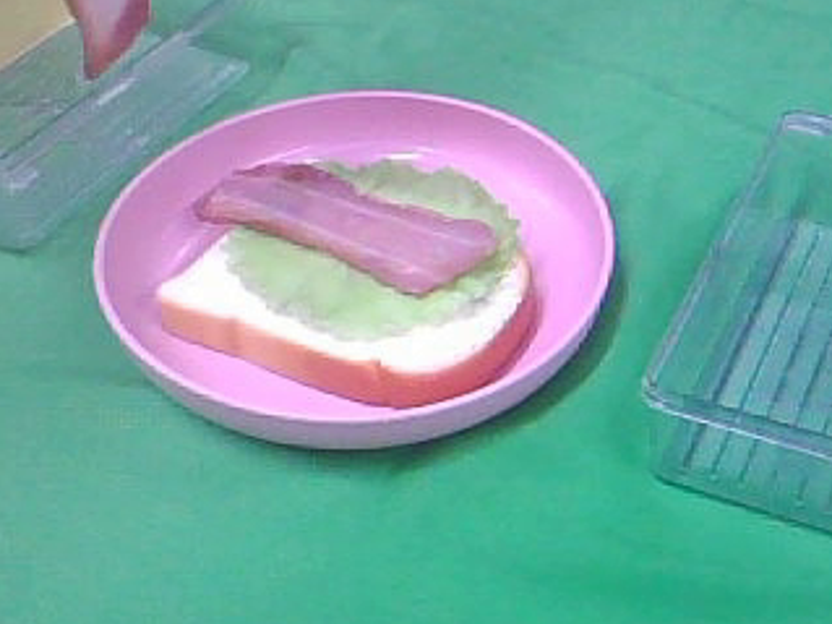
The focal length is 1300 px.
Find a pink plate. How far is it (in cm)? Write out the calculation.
Pixel: (152, 233)
Endpoints: (95, 270), (611, 270)
Span in pixels = 611 − 95 = 516 px
Actual span ≈ 20.2 cm
Distance from the camera = focal length × actual span / span in pixels = 1300 × 20.2 / 516 = 50.9 cm
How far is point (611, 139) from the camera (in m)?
0.620
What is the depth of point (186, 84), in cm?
64.3
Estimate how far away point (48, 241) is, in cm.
56.5
